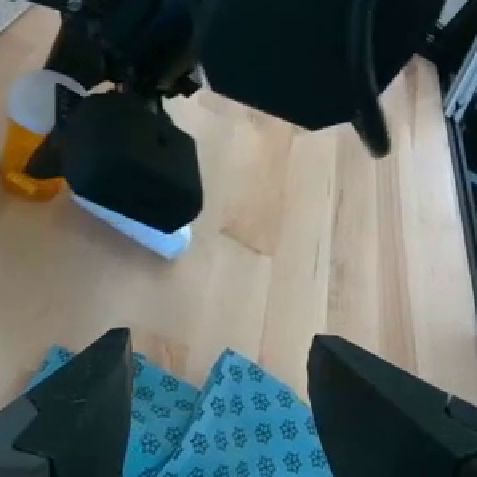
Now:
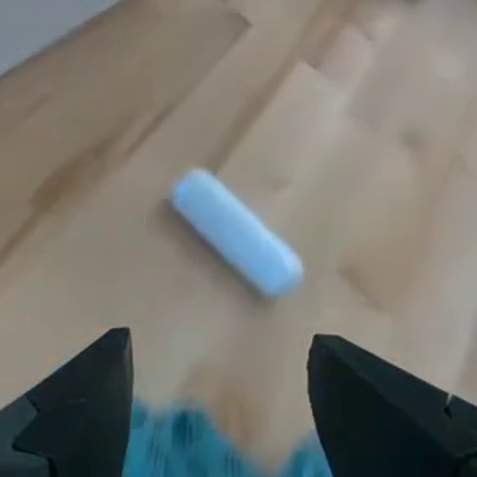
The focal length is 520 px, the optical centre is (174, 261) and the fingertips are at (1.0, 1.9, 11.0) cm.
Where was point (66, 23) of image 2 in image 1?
out of view
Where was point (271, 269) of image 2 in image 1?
[170, 241]
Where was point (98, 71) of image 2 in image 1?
out of view
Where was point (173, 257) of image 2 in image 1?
[80, 244]
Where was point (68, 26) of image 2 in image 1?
out of view
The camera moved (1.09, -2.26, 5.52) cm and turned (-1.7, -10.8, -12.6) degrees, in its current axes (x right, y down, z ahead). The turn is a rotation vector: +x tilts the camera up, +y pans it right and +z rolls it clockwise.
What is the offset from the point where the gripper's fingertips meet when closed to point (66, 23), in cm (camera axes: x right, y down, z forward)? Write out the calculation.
Same point in image 1: out of view, so can't triangulate
Estimated depth ≈ 29.4 cm
Right of the camera = (x - centre x) × depth / focal length = (66 - 174) × 29.4 / 520 = -6.1 cm
Down from the camera = (y - centre y) × depth / focal length = (23 - 261) × 29.4 / 520 = -13.5 cm
From the fingertips = (right, down, depth) - fingertips = (-6.1, -13.5, 29.4) - (1.0, 1.9, 11.0) = (-7.1, -15.4, 18.4) cm
Would the fingertips close on that exact spot? no
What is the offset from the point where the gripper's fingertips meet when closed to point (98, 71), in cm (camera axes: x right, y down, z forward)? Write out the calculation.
Same point in image 1: out of view, so can't triangulate
Estimated depth ≈ 30.4 cm
Right of the camera = (x - centre x) × depth / focal length = (98 - 174) × 30.4 / 520 = -4.4 cm
Down from the camera = (y - centre y) × depth / focal length = (71 - 261) × 30.4 / 520 = -11.1 cm
From the fingertips = (right, down, depth) - fingertips = (-4.4, -11.1, 30.4) - (1.0, 1.9, 11.0) = (-5.4, -13.0, 19.4) cm
Would the fingertips close on that exact spot? no
